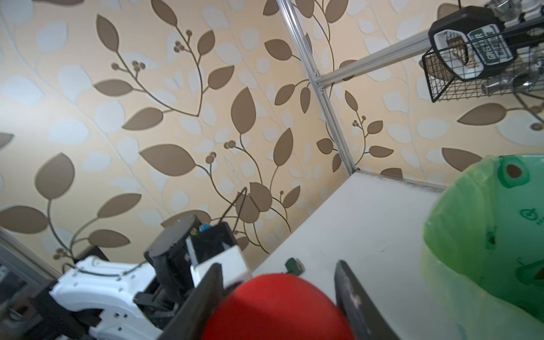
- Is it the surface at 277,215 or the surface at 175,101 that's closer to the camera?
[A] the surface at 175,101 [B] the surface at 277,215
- [A] the surface at 175,101
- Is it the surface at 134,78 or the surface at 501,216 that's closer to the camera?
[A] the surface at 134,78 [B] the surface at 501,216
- [B] the surface at 501,216
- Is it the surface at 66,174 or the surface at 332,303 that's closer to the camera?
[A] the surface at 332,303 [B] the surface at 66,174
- [A] the surface at 332,303
